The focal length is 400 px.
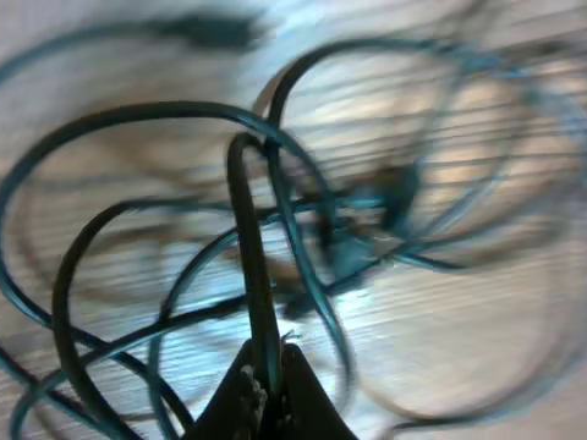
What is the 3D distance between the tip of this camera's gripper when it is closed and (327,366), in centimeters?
11.8

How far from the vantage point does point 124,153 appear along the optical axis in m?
0.146

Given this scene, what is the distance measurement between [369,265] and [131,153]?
0.114m

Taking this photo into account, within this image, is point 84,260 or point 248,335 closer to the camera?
point 84,260

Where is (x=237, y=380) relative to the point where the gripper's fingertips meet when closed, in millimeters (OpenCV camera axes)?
(-5, -5, -25)

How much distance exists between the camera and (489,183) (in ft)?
0.607

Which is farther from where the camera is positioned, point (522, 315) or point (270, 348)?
point (522, 315)

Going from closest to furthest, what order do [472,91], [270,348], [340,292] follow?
1. [270,348]
2. [472,91]
3. [340,292]

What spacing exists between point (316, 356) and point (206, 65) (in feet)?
0.471

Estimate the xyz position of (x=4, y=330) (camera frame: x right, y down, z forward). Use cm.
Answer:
(-12.1, 4.6, 16.0)

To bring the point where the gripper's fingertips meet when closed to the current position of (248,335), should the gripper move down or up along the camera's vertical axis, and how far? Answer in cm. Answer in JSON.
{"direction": "down", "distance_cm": 2.1}

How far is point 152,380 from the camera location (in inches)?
7.16

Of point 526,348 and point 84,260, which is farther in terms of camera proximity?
point 526,348

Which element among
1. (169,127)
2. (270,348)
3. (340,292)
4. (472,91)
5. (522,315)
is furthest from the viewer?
(522,315)

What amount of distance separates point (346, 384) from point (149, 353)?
0.336 feet

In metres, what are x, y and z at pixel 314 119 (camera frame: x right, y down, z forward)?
(0.008, -0.040, 0.157)

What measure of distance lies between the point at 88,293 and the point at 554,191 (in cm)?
21.8

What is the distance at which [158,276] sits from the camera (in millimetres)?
166

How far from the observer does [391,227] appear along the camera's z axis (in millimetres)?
181

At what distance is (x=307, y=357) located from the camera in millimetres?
199

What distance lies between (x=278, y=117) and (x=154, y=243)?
0.071 m

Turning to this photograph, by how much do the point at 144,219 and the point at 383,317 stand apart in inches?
4.84

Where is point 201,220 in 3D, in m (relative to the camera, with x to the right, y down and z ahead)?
(-0.038, 0.000, 0.161)

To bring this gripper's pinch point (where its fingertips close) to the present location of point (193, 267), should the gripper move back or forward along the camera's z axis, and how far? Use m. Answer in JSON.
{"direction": "forward", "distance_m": 0.071}

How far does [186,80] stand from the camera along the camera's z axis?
0.465 ft

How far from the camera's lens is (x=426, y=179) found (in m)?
0.177

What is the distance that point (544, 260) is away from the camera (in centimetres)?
20.9
